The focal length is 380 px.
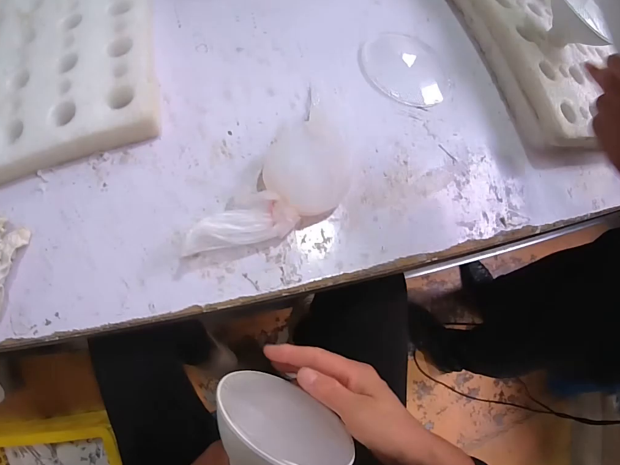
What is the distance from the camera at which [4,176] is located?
0.907ft

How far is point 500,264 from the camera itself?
123.9 cm

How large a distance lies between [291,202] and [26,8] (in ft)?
1.409

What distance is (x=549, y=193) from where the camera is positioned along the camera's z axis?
41.1cm

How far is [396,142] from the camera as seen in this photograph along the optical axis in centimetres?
38.0

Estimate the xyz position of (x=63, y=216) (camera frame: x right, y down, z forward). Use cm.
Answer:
(-23.2, -1.9, 30.2)

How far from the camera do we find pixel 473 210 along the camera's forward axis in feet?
1.239

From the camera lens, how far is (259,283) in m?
0.319

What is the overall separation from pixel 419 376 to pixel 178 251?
38.64 inches

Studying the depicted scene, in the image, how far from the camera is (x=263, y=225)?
306 mm

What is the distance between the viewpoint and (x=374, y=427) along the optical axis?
24.0 cm

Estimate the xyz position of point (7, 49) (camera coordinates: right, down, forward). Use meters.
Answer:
(-0.345, -0.228, 0.296)

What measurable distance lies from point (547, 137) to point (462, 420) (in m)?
1.034

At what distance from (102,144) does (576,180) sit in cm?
57.9

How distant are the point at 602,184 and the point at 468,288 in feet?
2.572

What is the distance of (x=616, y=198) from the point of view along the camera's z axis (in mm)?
444

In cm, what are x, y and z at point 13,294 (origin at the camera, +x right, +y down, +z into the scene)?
(-28.1, 5.5, 27.3)
